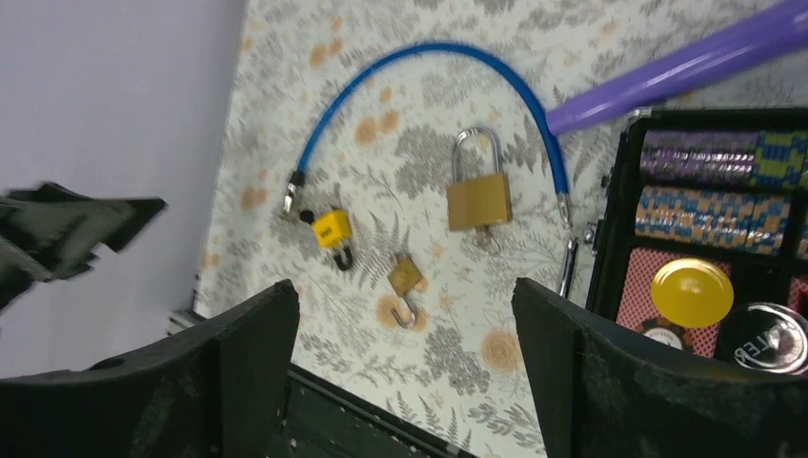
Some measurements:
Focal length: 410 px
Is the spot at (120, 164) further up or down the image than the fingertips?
up
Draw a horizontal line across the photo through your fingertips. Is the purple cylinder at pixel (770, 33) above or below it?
above
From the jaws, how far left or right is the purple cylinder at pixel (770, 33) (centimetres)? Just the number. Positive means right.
+24.8
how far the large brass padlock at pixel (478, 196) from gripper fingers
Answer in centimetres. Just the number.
28.6
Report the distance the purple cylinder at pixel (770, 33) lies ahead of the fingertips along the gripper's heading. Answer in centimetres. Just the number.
20.2
